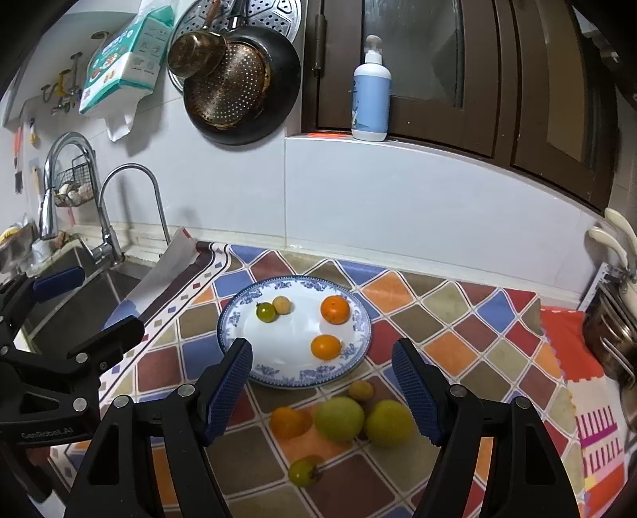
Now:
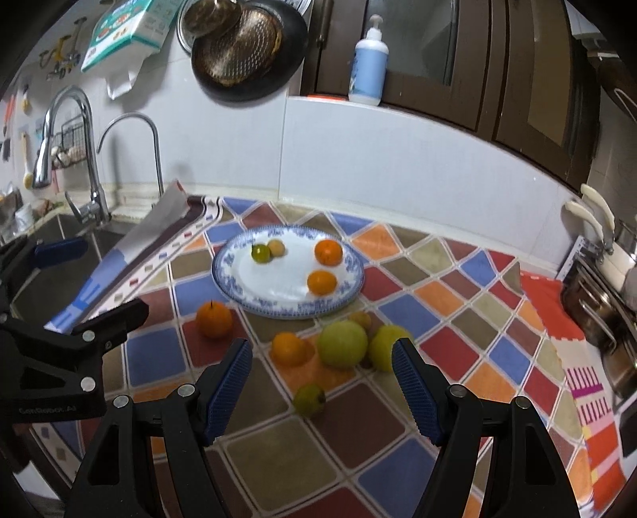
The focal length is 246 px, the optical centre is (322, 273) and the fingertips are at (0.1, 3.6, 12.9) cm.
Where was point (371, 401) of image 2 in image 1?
[364, 472]
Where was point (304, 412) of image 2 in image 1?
[299, 482]
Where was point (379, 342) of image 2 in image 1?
[376, 420]
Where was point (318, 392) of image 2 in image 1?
[311, 467]
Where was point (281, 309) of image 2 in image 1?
[283, 378]
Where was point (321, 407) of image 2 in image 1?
[314, 480]
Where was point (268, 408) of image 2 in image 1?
[266, 474]
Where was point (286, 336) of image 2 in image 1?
[286, 410]
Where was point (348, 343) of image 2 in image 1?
[346, 418]
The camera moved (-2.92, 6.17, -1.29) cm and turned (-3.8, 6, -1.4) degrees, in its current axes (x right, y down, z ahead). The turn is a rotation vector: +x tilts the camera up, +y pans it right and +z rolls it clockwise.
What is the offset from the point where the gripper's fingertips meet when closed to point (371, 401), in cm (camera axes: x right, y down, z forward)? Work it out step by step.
Same point in image 1: (364, 472)
Lens distortion: too large to triangulate
Estimated depth ≈ 20.9 cm
Right of the camera ≈ 4.7 cm
Down from the camera ≈ 12.2 cm
From the fingertips = (right, down, depth) − fingertips = (4.7, 12.2, 20.9) − (0.1, 3.6, 12.9) = (4.6, 8.6, 8.0) cm
Between the fingers? no
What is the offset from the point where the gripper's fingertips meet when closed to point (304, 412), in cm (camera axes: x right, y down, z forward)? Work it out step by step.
Same point in image 1: (299, 482)
Lens distortion: too large to triangulate
Estimated depth ≈ 18.1 cm
Right of the camera ≈ -1.4 cm
Down from the camera ≈ 11.5 cm
From the fingertips = (right, down, depth) − fingertips = (-1.4, 11.5, 18.1) − (0.1, 3.6, 12.9) = (-1.5, 7.9, 5.2) cm
Between the fingers? no
